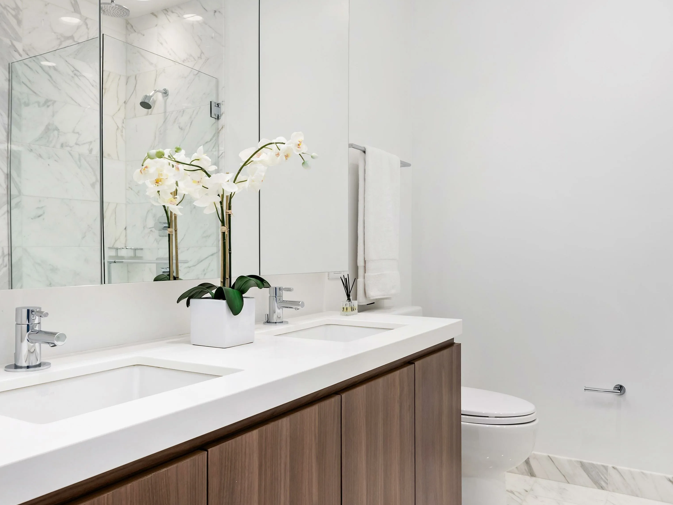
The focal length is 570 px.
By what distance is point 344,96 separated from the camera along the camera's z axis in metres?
2.26

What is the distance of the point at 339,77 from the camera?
2.23m

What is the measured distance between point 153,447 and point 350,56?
6.48ft

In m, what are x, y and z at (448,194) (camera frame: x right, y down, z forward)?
(0.54, -0.28, 2.77)

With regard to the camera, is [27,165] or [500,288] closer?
[27,165]

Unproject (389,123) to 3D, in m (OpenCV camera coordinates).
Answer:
(0.25, -0.61, 2.68)

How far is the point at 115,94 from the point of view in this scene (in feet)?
4.20

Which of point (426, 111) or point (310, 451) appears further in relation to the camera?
point (426, 111)

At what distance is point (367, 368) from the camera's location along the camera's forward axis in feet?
4.06

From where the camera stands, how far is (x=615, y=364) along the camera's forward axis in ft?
7.83

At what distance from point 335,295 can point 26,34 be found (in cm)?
144

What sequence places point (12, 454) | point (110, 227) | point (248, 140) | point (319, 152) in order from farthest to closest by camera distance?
point (319, 152) > point (248, 140) > point (110, 227) > point (12, 454)

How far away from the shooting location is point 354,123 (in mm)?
2390

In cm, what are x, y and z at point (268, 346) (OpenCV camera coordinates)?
(-16, 22, 130)

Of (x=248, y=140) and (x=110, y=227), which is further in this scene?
(x=248, y=140)

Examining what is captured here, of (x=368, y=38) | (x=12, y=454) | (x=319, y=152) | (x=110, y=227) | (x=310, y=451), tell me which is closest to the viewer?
(x=12, y=454)

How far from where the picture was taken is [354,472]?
3.84 feet

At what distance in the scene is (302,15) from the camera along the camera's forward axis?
2.00 metres

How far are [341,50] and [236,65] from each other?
0.68 m

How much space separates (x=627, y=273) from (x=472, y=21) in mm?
1367

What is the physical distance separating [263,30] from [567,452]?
2110mm

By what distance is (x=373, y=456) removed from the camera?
4.09 feet

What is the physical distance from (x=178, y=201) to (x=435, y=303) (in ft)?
5.69
